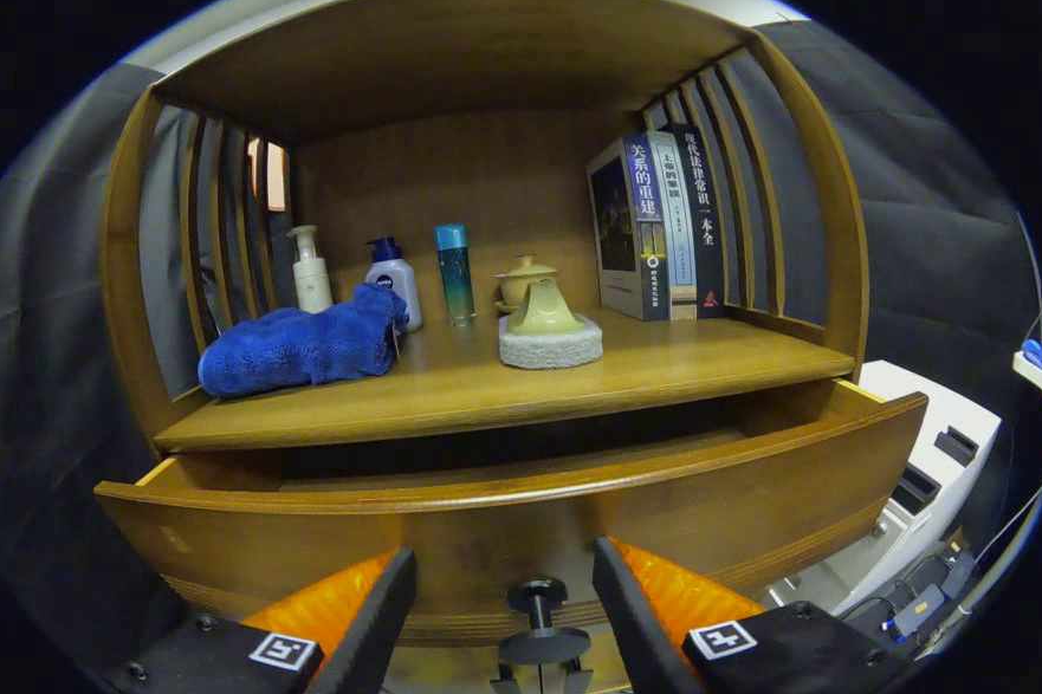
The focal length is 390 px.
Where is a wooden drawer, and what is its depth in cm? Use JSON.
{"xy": [739, 481], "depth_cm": 13.5}
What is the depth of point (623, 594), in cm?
10.0
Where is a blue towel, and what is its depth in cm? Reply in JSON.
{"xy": [292, 349], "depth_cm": 25.6}
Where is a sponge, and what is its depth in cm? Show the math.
Pixel: (555, 349)
Edges: (499, 343), (602, 340)
Apparent size = √((602 - 499)² + (343 - 340)²) = 103 px
True size ≈ 7.4 cm
Distance from the camera = focal length × true size / apparent size = 390 × 7.4 / 103 = 28.0 cm
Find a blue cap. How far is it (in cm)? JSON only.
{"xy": [450, 231], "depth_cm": 42.1}
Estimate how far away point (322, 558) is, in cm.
13.9
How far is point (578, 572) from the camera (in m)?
0.144
